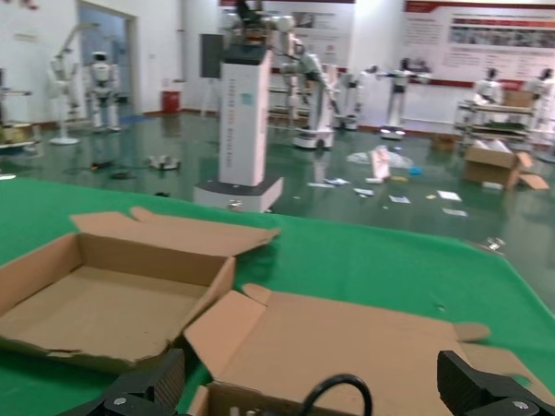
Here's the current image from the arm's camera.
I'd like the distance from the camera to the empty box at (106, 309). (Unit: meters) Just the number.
0.451
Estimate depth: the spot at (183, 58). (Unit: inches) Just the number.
273.2
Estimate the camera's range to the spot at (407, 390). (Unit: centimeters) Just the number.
32.4
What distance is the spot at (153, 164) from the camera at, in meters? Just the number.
4.249
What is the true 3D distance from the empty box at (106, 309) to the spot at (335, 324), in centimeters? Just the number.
28.4
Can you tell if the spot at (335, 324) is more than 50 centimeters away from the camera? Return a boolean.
false
